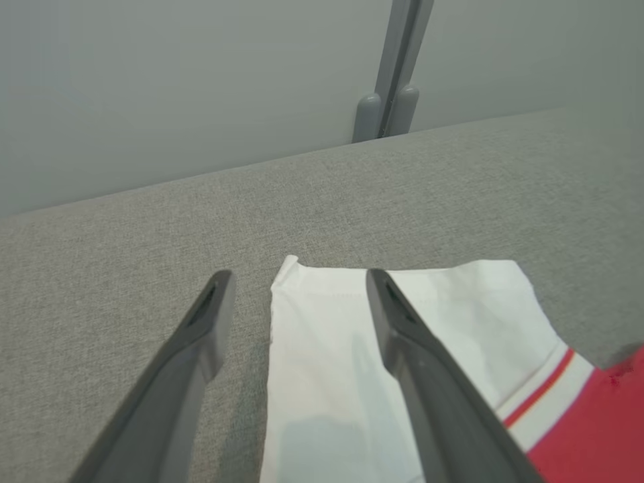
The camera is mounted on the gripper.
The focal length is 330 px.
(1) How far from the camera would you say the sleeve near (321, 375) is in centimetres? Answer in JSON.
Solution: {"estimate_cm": 15.2}
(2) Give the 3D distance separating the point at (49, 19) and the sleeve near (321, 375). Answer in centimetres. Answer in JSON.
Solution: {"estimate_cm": 45.0}
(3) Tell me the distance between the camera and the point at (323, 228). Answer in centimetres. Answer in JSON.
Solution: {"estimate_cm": 21.3}
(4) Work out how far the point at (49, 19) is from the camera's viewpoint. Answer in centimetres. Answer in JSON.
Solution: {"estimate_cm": 33.1}
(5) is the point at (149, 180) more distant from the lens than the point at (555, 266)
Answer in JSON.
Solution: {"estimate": true}
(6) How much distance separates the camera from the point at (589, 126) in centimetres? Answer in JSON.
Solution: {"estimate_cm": 31.4}
